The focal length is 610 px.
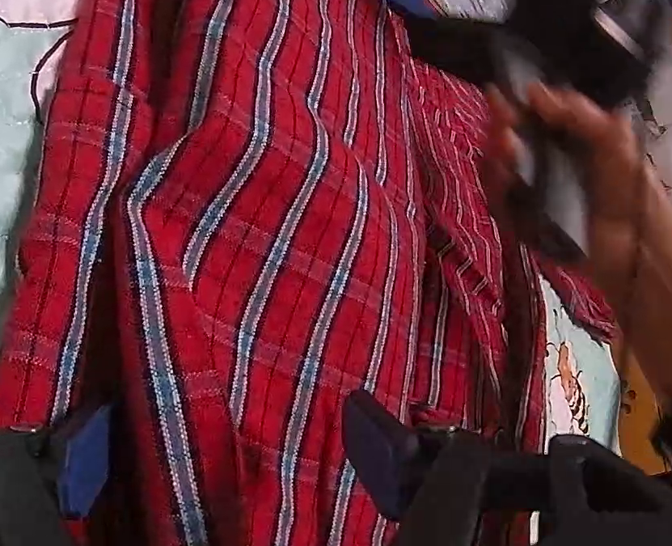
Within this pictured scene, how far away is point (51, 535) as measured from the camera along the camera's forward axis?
6.5 centimetres

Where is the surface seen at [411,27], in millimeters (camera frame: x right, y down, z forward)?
(50, -148, 349)

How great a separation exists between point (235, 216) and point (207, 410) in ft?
0.21

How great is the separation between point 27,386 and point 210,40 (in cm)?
12.0

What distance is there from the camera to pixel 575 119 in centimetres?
28.1

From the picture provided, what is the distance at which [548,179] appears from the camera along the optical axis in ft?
0.91

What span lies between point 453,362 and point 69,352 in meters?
0.22

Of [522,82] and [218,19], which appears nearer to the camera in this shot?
[218,19]

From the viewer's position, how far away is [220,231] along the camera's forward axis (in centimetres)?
17.6

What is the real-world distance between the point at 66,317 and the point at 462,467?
0.10 metres

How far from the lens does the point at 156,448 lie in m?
0.13

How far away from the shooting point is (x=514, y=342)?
0.39 m

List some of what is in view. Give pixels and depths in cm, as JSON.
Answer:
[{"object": "red plaid shirt", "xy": [257, 158], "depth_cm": 18.0}]

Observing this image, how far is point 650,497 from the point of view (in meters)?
0.08

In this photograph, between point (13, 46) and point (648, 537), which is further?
point (13, 46)

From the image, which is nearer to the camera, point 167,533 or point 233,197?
point 167,533

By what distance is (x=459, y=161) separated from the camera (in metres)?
0.46

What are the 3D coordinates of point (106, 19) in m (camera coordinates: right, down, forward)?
(-0.075, -0.087, 0.183)
